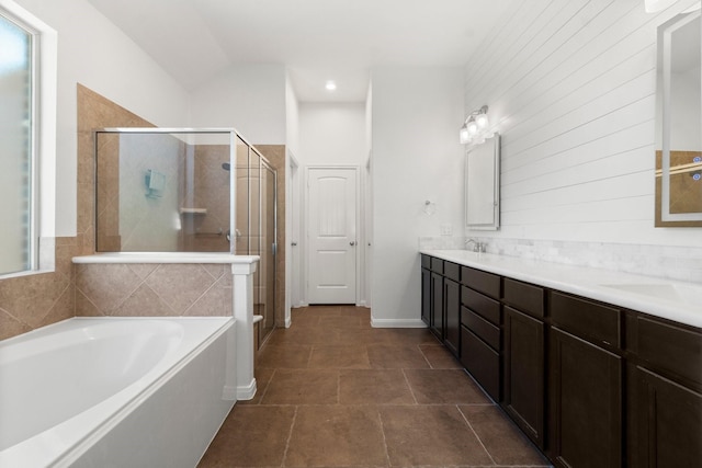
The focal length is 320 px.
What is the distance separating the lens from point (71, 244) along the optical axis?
78.4 inches

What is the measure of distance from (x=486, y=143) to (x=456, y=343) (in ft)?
5.98

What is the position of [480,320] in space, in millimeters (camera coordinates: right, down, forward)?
(813, 542, 2031)

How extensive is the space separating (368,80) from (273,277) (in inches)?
101

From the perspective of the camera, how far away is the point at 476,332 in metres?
2.10

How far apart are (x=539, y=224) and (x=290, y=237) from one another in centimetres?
248

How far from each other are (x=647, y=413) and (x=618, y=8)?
5.93ft

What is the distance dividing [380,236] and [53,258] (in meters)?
2.63

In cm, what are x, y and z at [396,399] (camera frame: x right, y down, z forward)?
(29, 104, 204)

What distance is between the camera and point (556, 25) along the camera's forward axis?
2.05 m

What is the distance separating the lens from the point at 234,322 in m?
2.01

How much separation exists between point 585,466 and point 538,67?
2.31 m

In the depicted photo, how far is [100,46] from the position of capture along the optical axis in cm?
221

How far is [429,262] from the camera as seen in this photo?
3182 mm

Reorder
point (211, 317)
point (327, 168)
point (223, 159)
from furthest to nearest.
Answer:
point (327, 168), point (223, 159), point (211, 317)

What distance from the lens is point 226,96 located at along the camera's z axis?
354 centimetres

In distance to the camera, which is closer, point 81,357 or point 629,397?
point 629,397

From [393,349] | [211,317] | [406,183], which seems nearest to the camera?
[211,317]

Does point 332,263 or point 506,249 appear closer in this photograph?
point 506,249

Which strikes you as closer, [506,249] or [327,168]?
[506,249]

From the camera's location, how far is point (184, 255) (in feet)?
7.00

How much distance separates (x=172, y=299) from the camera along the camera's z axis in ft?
6.64

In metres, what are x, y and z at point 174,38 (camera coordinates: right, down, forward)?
(-1.51, -1.68, 2.79)
